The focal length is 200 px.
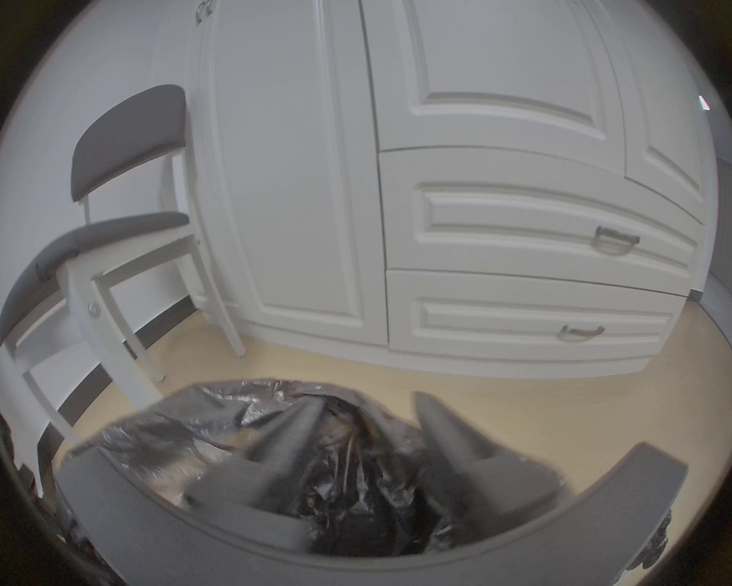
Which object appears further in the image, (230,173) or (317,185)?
(230,173)

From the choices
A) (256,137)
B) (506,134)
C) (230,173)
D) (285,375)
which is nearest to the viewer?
(506,134)

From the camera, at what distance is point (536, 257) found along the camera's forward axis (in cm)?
24.0

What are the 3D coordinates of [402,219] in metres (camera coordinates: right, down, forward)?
(0.055, -0.112, 0.284)

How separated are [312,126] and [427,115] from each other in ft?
0.568

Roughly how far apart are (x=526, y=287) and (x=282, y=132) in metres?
0.481

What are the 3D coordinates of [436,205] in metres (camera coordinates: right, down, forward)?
(0.101, -0.126, 0.258)

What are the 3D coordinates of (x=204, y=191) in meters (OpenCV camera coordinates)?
(-0.396, -0.252, 0.367)

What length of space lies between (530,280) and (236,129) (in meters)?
0.601

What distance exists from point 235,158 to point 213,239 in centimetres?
23.2

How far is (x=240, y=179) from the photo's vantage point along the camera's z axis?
1.075ft

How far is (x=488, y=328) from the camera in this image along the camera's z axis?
324mm

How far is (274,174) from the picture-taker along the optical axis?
0.999 feet

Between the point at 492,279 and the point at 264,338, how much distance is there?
640 millimetres

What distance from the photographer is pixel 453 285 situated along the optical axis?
30.8 cm

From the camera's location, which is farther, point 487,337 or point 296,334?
point 296,334

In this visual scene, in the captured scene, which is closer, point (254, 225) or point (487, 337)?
point (487, 337)

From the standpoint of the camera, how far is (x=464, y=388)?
1.275ft

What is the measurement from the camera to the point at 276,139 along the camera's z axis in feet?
0.886

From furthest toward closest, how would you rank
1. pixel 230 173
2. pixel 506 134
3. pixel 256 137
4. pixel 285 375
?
pixel 285 375, pixel 230 173, pixel 256 137, pixel 506 134

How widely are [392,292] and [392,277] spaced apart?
30mm

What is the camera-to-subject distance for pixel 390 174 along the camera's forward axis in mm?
255

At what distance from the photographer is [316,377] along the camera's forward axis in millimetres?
465
